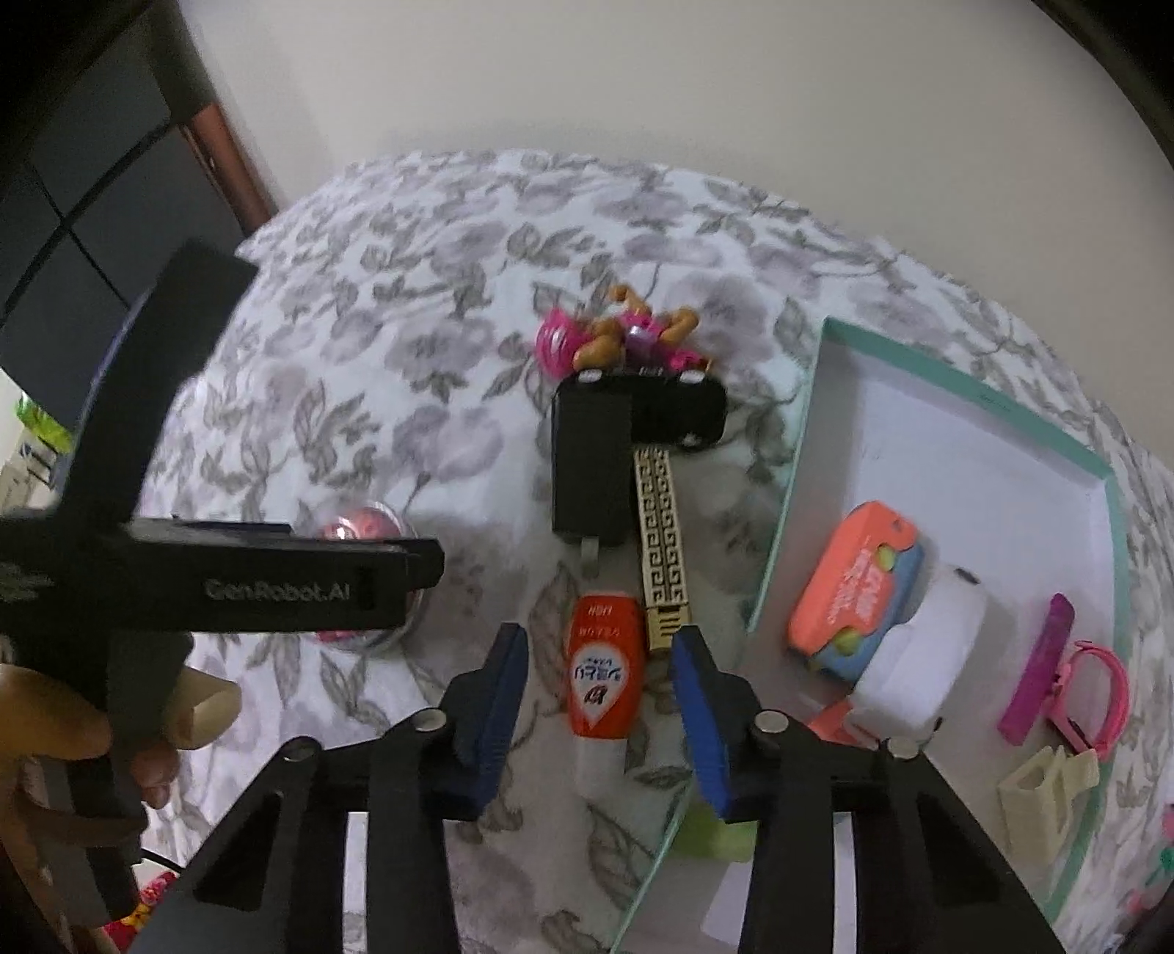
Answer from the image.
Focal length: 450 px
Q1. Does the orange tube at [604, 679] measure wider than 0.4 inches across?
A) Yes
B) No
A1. A)

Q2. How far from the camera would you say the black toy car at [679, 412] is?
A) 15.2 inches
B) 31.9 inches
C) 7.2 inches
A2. C)

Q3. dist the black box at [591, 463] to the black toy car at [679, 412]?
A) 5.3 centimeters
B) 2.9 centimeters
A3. A)

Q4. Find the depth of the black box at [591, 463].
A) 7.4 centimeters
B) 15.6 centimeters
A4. B)

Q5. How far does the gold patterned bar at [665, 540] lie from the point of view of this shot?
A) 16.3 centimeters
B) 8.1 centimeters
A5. A)

